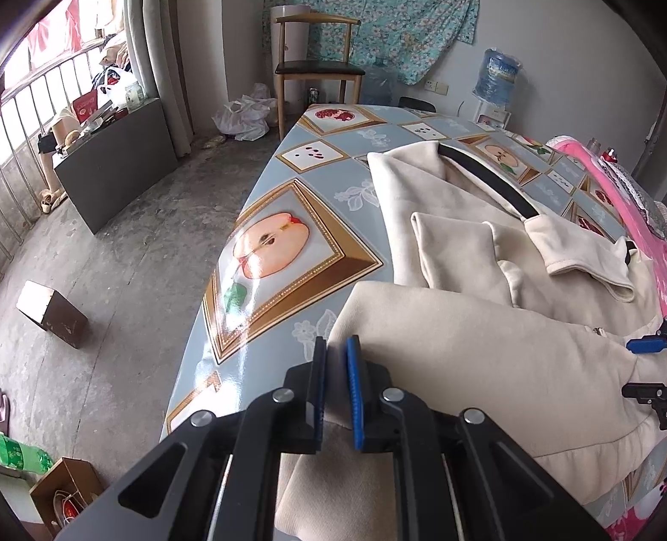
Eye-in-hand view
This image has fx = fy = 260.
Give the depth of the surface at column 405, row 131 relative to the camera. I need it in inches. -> 14
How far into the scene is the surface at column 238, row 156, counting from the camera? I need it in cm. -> 116
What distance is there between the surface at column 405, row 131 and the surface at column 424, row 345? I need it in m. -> 0.36
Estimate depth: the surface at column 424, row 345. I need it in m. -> 0.12
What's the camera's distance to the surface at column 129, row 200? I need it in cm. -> 94
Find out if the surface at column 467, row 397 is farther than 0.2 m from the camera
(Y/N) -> N
